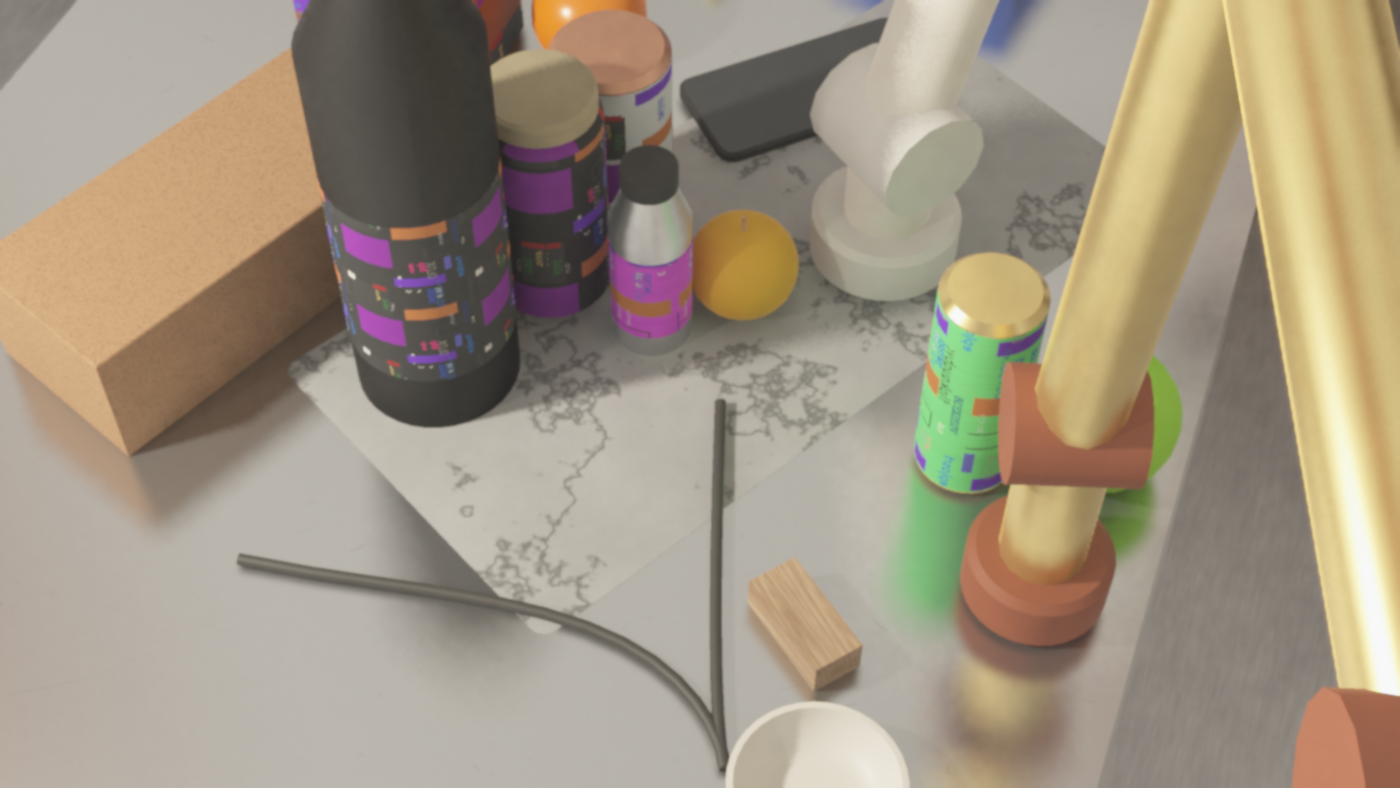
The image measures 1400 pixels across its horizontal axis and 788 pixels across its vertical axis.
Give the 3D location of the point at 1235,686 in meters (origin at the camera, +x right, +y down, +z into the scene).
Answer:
(0.520, 0.284, 1.926)

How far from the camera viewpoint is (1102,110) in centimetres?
120.0

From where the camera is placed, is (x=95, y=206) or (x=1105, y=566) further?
(x=95, y=206)

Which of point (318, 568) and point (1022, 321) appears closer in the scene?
point (1022, 321)

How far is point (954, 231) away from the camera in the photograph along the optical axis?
109.3cm

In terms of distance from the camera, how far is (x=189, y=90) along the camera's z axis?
1.21 meters

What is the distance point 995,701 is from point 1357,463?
50.4cm

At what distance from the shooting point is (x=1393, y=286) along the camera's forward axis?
48.0 cm

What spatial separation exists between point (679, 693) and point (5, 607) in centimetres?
33.7

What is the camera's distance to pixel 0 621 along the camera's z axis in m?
0.97

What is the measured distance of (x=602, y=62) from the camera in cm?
104.5

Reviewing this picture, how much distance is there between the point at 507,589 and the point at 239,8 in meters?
0.47

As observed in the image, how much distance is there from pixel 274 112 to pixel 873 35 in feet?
1.23

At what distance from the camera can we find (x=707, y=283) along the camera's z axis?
41.86 inches

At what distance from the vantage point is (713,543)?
998 mm

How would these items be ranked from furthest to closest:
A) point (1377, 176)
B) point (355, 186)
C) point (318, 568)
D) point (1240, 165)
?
point (1240, 165) → point (318, 568) → point (355, 186) → point (1377, 176)

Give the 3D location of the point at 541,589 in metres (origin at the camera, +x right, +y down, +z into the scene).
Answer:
(-0.079, 0.097, 0.987)
